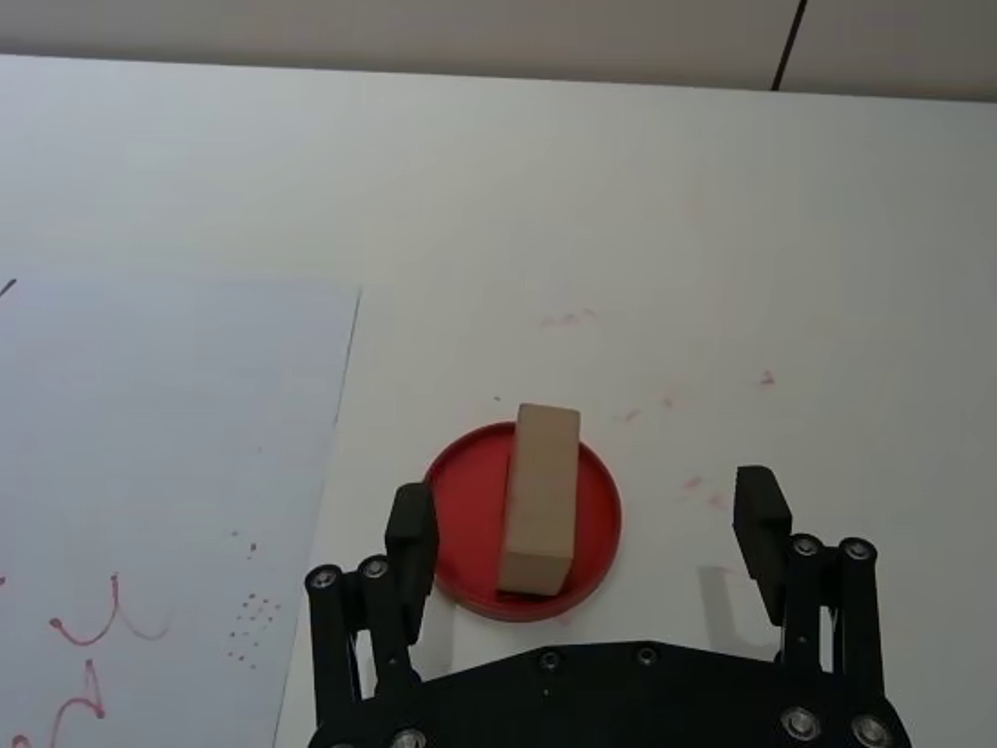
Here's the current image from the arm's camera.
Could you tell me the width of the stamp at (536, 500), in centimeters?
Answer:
Roughly 1.9 cm.
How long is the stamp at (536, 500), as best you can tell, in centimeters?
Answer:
Roughly 5.3 cm at its longest.
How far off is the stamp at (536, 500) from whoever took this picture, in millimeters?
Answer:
About 193 mm from the camera.
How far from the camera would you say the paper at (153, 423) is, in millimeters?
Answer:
Somewhere near 239 mm.
